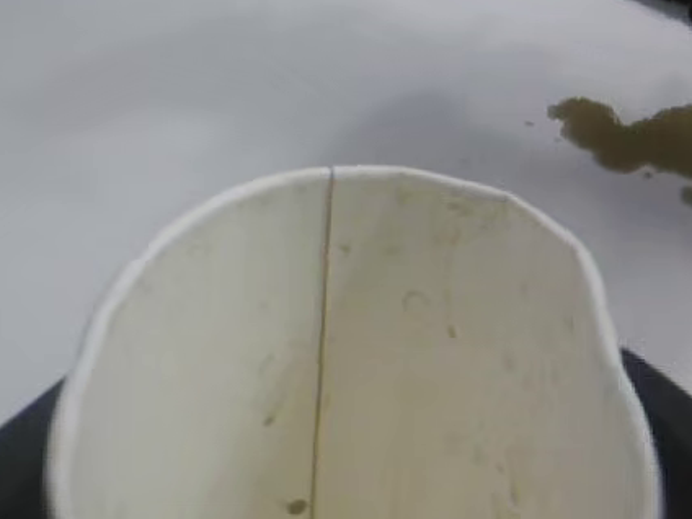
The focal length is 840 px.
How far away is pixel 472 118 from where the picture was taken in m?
0.292

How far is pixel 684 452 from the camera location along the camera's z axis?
0.091 meters

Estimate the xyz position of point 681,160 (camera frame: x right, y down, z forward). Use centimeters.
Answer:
(11.4, -3.4, 28.4)

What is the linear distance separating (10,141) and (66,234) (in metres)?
0.045

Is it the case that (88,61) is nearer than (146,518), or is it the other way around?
(146,518)

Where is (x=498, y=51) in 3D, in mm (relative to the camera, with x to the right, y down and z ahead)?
(58, -79, 314)

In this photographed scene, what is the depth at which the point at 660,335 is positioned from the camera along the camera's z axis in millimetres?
244

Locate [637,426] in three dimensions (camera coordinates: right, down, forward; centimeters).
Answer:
(3.5, 2.0, 10.2)

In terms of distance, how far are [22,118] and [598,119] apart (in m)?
0.197

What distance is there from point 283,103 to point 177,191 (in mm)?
52

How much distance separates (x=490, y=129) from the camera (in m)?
0.289

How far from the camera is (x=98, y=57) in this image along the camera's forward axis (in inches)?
11.97

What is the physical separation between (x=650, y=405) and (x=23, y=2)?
11.63 inches

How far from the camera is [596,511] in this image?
116 millimetres

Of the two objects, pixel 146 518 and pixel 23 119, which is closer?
pixel 146 518

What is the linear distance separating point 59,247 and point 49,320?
25 mm

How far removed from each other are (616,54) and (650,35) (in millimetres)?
20

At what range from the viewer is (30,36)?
310 mm

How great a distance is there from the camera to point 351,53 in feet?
1.019

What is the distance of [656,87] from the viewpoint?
306 mm
